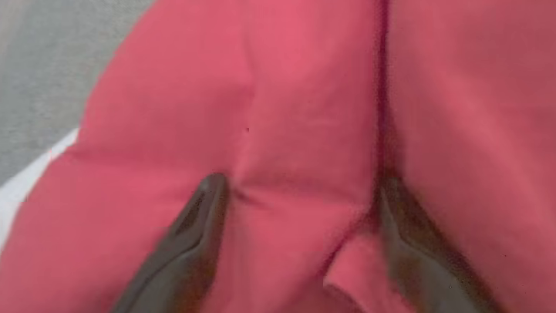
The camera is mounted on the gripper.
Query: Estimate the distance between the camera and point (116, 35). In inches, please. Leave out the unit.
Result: 6.2
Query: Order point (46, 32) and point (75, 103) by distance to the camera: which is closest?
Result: point (75, 103)
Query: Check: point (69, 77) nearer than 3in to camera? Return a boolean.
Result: False
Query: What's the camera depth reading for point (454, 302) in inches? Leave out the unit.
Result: 2.6
